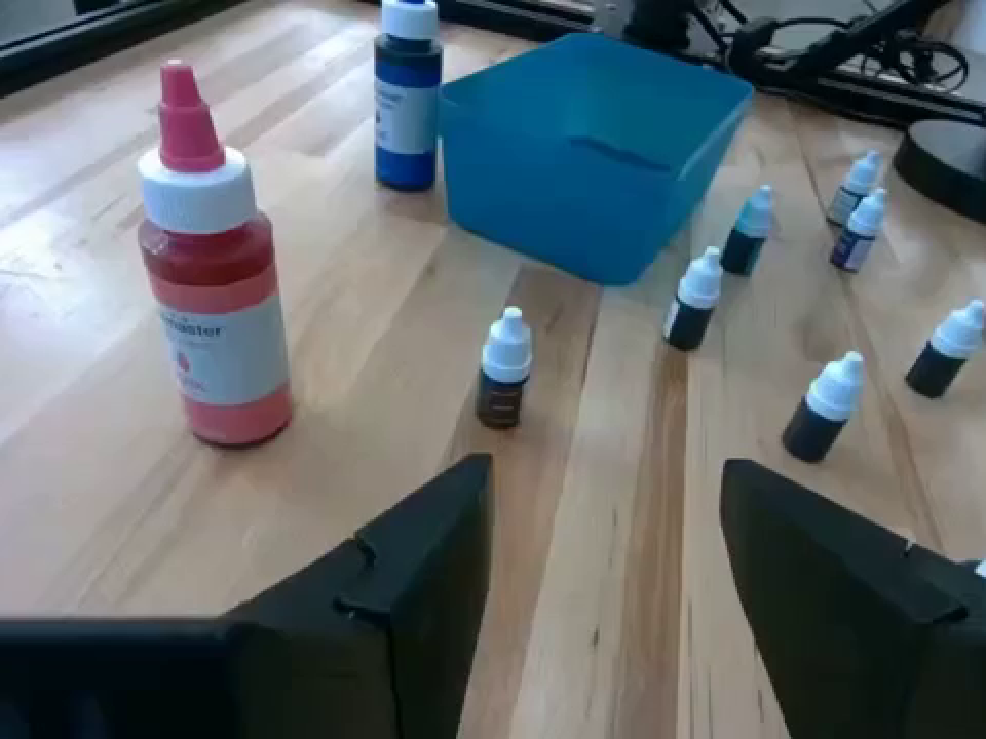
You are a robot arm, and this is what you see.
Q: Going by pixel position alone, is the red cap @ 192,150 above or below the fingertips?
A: In the image, the red cap @ 192,150 is above the fingertips.
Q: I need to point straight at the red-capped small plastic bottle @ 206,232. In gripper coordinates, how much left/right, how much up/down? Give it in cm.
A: Move 10.3 cm left and 3.1 cm up.
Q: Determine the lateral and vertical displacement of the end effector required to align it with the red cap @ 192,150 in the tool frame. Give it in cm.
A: Go 10.3 cm left and 5.2 cm up.
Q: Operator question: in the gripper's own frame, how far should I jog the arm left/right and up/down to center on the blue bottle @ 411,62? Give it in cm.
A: Shift 8.5 cm left and 8.9 cm up.
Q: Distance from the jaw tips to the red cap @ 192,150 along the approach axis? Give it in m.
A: The red cap @ 192,150 is 0.078 m ahead.
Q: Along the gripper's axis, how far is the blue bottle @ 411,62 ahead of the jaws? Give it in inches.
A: 10.5 in from the fingertips.
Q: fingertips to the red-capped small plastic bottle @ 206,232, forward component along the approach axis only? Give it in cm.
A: 8.0 cm.
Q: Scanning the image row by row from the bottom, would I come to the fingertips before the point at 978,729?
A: No.
